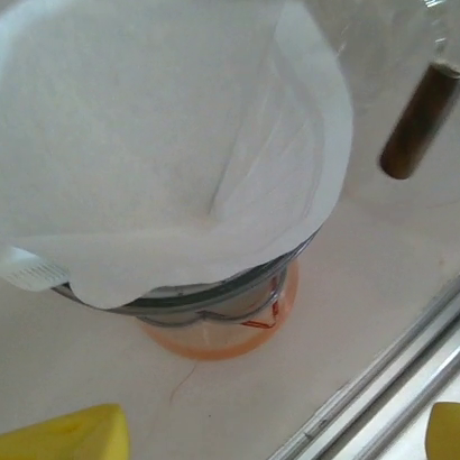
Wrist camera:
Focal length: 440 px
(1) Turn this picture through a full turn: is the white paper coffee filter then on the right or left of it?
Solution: left
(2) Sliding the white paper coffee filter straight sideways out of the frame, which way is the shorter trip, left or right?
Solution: left
